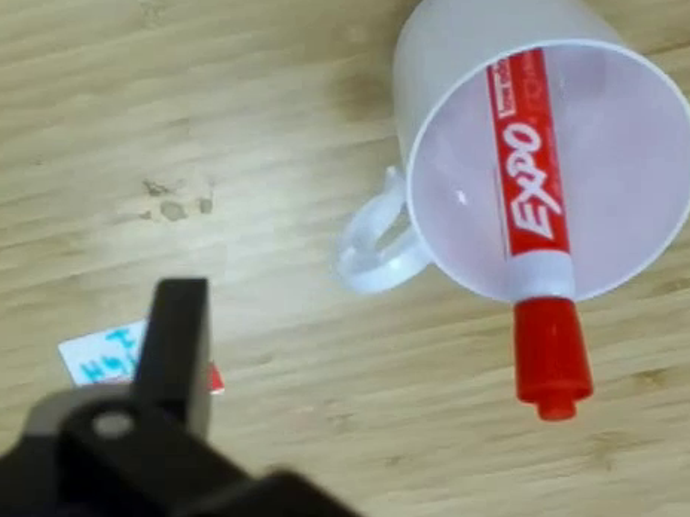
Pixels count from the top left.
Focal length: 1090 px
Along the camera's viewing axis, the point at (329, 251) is 378 millimetres out.
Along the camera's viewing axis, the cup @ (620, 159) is 284 millimetres out.
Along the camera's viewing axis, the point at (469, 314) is 392 millimetres out.
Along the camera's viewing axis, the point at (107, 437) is 113 millimetres out.
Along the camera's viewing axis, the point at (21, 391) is 404 millimetres out.
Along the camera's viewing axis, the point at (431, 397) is 410 millimetres out.
